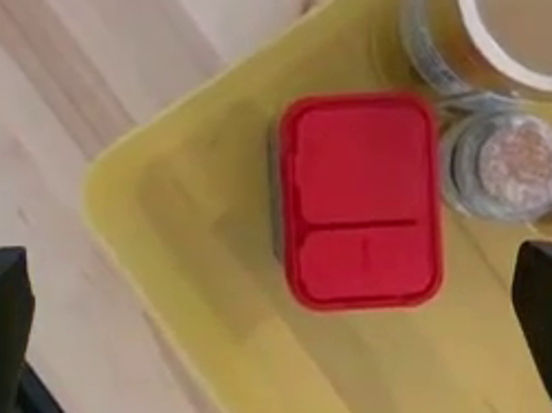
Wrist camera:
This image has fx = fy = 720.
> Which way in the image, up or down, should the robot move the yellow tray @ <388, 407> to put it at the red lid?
up
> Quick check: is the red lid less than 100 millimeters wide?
yes
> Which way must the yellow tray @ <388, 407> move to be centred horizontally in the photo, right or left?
left
